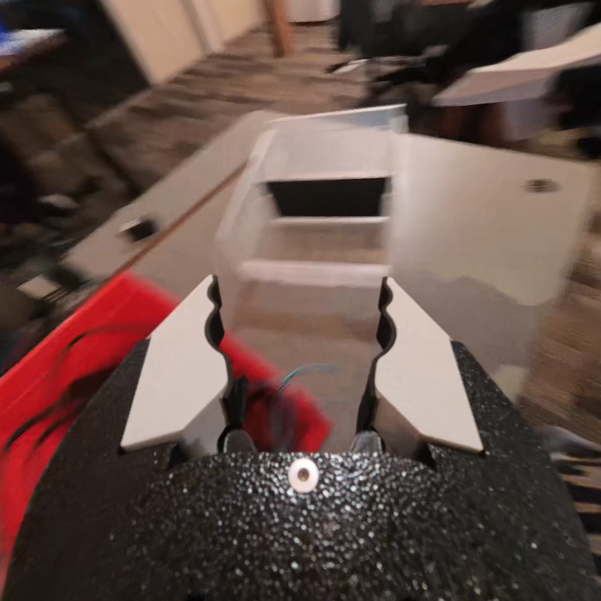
Is the grey table at (x=455, y=227) more distant from the camera than 0.3 metres? Return JSON. -> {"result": true}
Is the red bin at (x=65, y=357) more distant from the camera than 0.46 metres? Return JSON. -> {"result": false}
Is the spot at (x=446, y=134) more distant from the camera than 0.8 metres? Return JSON. -> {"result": true}
Is the spot at (x=567, y=200) more distant from the camera than 0.2 metres? Return JSON. -> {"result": true}
Is the spot at (x=533, y=244) more distant from the camera than 0.2 metres? Return JSON. -> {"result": true}
